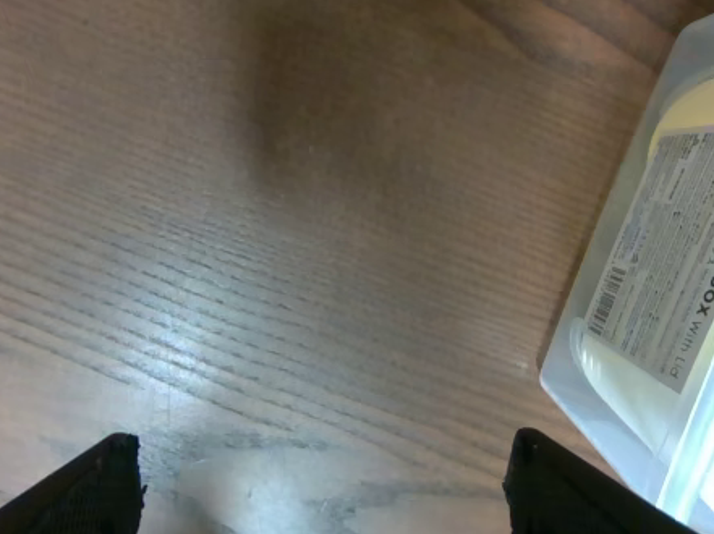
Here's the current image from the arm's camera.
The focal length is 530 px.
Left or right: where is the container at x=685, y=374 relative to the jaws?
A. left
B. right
B
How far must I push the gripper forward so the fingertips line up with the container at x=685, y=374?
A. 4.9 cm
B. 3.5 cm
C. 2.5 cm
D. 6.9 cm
A
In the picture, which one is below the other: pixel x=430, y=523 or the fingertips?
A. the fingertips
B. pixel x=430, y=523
B
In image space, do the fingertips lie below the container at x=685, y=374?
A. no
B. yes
B
